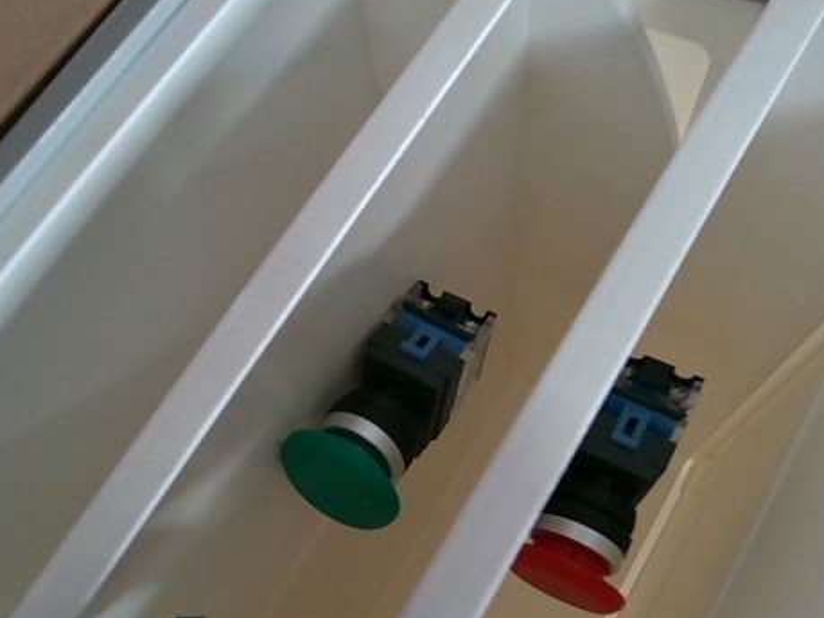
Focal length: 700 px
[INFO] closest between the drawer seen at (754, 401) and the green button seen at (345, 471): The green button
[INFO] the green button seen at (345, 471) aperture needed: 1.5 in
